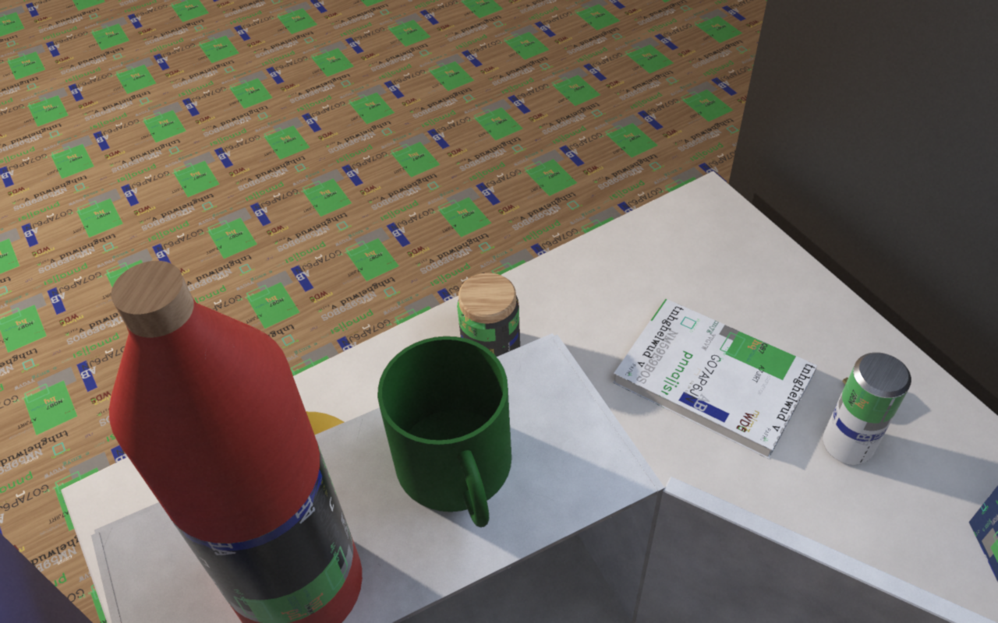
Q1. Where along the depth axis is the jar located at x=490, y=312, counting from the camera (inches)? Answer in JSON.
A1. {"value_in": 38.7}

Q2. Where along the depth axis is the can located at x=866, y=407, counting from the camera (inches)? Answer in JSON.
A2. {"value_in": 34.9}

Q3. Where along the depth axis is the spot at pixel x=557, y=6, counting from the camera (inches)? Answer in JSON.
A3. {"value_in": 108.4}

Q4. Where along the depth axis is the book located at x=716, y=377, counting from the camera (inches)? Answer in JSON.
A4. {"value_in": 40.1}

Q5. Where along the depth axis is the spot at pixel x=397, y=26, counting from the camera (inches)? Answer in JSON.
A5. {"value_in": 107.1}

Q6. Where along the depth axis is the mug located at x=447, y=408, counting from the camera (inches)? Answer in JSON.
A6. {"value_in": 27.9}

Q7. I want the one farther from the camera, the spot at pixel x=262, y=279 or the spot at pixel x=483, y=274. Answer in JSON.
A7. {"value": "spot at pixel x=262, y=279"}

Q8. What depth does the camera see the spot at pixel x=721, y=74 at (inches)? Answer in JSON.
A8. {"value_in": 99.1}

